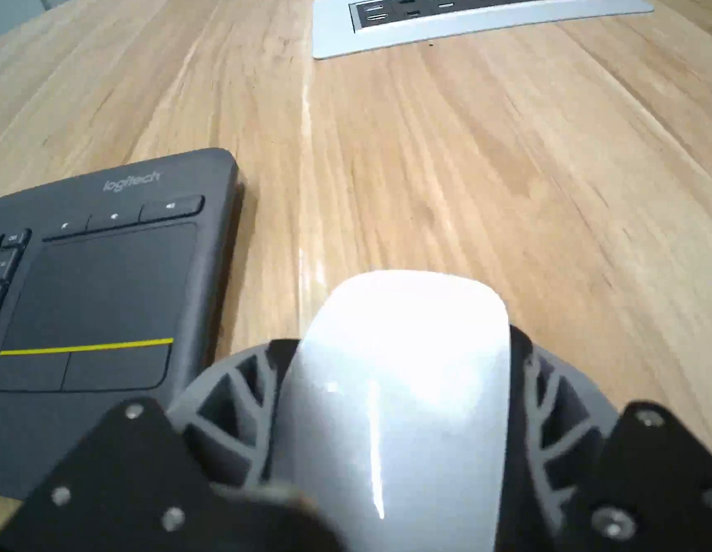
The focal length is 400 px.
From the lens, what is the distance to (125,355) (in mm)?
125

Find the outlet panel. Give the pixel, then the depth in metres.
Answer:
[473,1], 0.263 metres

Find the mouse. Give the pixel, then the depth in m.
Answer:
(400, 402), 0.102 m

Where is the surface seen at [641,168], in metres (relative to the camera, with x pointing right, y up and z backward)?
(0.118, 0.043, -0.146)

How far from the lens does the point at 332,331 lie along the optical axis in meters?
0.11

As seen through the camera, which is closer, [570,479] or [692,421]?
[570,479]

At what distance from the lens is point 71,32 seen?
445 mm

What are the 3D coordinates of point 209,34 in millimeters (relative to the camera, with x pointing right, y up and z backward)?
(-127, 203, -314)

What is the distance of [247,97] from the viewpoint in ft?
0.77

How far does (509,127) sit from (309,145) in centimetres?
9.7

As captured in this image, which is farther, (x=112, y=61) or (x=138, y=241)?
(x=112, y=61)

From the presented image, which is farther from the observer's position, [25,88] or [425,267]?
[25,88]

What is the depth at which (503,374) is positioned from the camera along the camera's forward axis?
0.10 meters

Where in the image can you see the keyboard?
(58, 299)

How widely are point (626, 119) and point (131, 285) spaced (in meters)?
0.22

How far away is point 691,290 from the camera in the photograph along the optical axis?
4.46 inches

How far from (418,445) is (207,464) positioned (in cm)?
4.7

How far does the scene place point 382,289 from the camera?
121 mm

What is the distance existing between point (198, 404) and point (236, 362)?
0.62 inches

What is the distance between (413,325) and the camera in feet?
0.36
